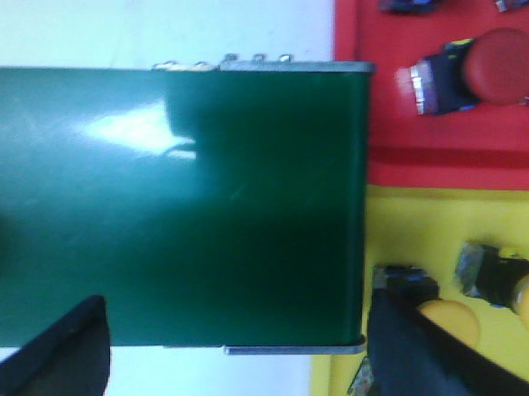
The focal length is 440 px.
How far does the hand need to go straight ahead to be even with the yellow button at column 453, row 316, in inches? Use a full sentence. The remaining forward travel before the fingers are even with the yellow button at column 453, row 316 is 4.2 inches.
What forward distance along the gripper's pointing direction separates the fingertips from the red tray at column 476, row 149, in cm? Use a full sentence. Ignoring sideways offset, the red tray at column 476, row 149 is ahead of the fingertips along the approach axis by 19.9 centimeters.
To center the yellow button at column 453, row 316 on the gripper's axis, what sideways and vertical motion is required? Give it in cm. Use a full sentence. The alignment correction needed for the yellow button at column 453, row 316 in the end effector's frame is 11.1 centimeters right and 6.8 centimeters down.
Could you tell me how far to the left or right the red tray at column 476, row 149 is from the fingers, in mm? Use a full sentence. Seen from the wrist camera, the red tray at column 476, row 149 is offset from the fingertips by 156 millimeters right.
